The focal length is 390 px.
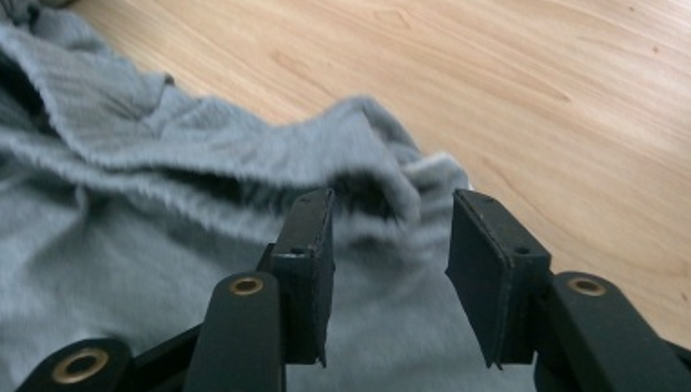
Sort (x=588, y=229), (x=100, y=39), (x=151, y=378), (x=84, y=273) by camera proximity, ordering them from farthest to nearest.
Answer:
(x=100, y=39) > (x=588, y=229) > (x=84, y=273) > (x=151, y=378)

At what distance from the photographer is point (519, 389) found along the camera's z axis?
5.23 inches

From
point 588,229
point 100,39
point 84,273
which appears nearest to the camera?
point 84,273

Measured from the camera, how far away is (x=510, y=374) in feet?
0.446

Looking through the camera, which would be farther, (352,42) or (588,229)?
(352,42)

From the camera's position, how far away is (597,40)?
21.6 centimetres

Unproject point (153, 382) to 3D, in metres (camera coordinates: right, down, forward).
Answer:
(-0.030, 0.029, 0.062)

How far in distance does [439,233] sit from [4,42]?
0.596ft

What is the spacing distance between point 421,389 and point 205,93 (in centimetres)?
15.8

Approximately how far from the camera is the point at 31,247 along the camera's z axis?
0.460 ft

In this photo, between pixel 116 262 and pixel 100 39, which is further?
pixel 100 39

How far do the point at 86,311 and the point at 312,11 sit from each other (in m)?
0.175

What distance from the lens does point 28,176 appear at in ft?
0.531

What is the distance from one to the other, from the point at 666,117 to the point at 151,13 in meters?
0.274

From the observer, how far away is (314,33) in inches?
8.19

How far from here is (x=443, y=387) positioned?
0.132 meters

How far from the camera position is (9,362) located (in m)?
0.126

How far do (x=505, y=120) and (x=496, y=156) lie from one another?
22 millimetres

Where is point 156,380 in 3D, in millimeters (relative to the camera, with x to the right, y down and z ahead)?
(-30, 29, 63)

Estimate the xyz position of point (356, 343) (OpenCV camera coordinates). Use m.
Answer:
(0.004, 0.053, 0.139)

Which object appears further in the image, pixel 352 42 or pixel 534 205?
pixel 352 42

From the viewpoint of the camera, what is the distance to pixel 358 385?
132 mm

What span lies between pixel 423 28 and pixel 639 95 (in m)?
0.120
